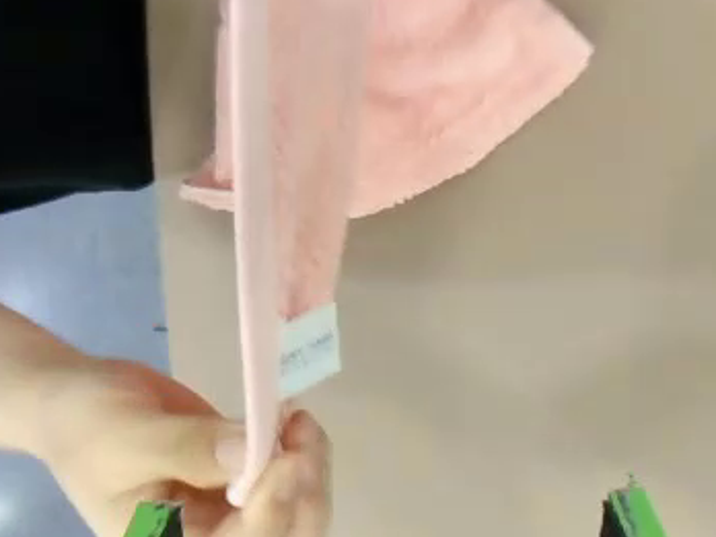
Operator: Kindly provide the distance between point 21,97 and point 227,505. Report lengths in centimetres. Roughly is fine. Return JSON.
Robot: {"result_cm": 46}
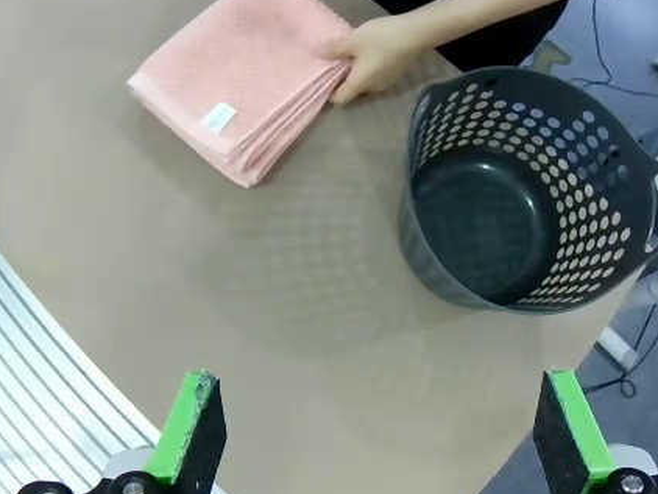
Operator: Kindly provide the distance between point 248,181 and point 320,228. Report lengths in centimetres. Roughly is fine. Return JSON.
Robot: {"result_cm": 10}
